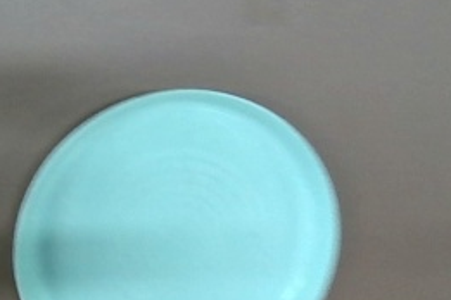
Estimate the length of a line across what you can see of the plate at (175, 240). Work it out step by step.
Real size ≈ 19.1 cm
Edge pixels: (14, 243), (339, 243)
Apparent size = 339 - 14 = 325 px
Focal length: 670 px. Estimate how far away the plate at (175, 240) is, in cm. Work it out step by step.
Distance = focal length × real size / apparent size = 670 × 19.1 / 325 = 39.4 cm
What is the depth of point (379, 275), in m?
0.430
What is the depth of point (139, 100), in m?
0.358
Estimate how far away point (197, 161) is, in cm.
37.8
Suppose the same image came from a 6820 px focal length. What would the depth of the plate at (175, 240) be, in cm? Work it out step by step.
Distance = focal length × real size / apparent size = 6820 × 19.1 / 325 = 400.8 cm
